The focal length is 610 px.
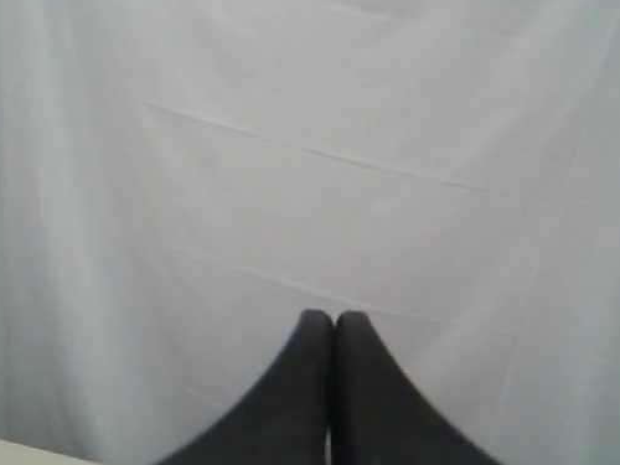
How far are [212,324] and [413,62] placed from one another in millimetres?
554

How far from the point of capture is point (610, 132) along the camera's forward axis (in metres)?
0.847

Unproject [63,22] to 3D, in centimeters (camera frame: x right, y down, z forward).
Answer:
(-38.0, -32.5, 94.5)

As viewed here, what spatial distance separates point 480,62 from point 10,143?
0.763 m

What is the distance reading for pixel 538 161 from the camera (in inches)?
34.72

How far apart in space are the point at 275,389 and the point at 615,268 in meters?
0.938

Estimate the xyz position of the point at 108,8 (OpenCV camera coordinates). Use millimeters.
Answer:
(-306, -342, 926)

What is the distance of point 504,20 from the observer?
832mm

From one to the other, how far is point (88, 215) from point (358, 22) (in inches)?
21.60

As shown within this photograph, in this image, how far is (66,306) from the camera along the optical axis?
109.2 cm

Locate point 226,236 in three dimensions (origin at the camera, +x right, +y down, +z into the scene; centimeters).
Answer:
(-13.9, 0.6, 101.9)

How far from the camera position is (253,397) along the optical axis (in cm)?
8.4

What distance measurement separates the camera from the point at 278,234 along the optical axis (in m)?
1.004

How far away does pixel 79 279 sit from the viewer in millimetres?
1074

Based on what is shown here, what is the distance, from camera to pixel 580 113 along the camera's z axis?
0.849 m

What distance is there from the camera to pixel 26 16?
951mm

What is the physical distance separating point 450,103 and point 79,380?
810mm

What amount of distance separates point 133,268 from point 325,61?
484 millimetres
